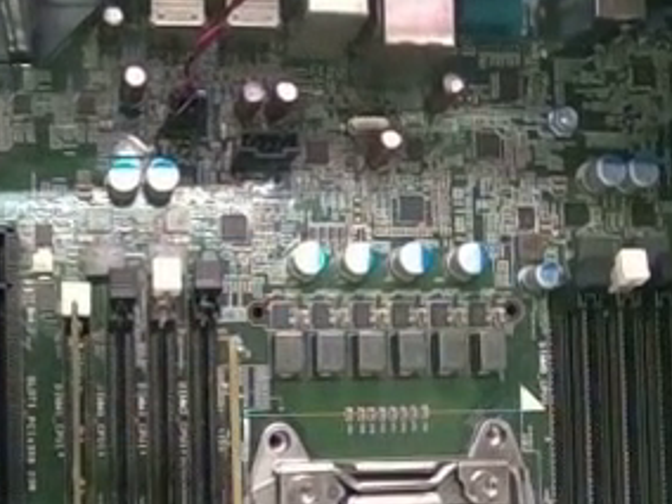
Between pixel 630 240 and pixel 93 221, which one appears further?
pixel 630 240

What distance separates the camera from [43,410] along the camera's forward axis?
0.217 m

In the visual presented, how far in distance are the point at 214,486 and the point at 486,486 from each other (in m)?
0.069

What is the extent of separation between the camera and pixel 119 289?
207 mm

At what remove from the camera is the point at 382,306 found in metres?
0.243

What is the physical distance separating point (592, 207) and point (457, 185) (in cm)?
3.7

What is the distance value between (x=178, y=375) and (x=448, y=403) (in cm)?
6.9

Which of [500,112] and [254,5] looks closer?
[254,5]

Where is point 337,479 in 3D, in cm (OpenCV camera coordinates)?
(0.0, 5.6, 22.9)

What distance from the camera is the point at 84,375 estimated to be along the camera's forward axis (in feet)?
0.719

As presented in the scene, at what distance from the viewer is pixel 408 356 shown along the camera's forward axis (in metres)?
0.236

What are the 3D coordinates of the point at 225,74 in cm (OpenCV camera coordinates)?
(-2.8, -4.4, 24.1)

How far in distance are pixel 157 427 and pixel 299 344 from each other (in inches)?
1.58

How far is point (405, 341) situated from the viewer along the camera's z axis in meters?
0.237

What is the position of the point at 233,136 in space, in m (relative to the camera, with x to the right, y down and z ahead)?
(-0.026, -0.029, 0.240)

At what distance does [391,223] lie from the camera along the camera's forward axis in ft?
0.811

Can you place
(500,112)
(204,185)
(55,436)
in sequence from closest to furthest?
(55,436), (204,185), (500,112)

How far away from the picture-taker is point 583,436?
0.247 m

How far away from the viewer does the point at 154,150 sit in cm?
23.5

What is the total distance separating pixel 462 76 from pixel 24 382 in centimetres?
13.7

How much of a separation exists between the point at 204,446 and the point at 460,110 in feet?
0.360

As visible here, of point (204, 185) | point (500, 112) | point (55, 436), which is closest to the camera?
point (55, 436)
